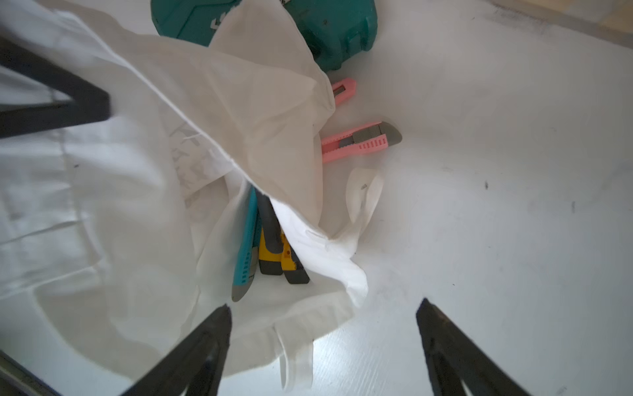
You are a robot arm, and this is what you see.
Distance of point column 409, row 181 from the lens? 0.287 meters
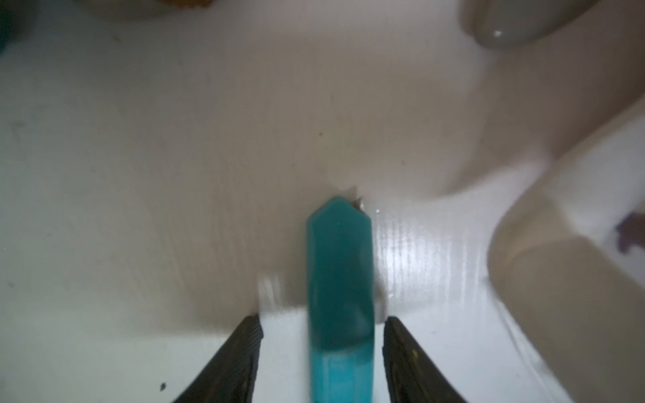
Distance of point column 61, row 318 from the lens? 0.087 meters
